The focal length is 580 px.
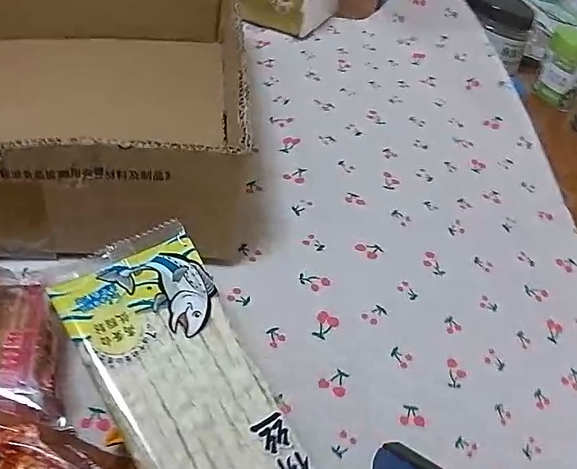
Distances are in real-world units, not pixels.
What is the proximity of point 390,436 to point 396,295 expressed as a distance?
88mm

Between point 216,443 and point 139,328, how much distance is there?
0.06 metres

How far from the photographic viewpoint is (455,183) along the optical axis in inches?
16.30

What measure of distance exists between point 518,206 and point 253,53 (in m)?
0.25

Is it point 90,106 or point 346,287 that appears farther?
point 90,106

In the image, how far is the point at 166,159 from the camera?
0.858ft

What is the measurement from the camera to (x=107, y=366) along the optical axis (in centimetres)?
21.9

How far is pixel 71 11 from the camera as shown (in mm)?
437

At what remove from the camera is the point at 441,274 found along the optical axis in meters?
0.35

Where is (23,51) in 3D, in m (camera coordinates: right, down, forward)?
(-0.207, -0.155, 0.429)

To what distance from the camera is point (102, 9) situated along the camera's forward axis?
442 millimetres

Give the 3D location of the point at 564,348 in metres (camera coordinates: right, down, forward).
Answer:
(0.170, 0.063, 0.327)

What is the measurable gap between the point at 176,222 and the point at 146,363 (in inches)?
2.70

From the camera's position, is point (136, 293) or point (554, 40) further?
point (554, 40)

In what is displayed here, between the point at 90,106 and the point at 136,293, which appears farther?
the point at 90,106

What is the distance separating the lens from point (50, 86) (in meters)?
0.40

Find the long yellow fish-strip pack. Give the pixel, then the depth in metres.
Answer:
[205,398], 0.224 metres

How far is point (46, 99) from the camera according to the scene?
1.259 feet
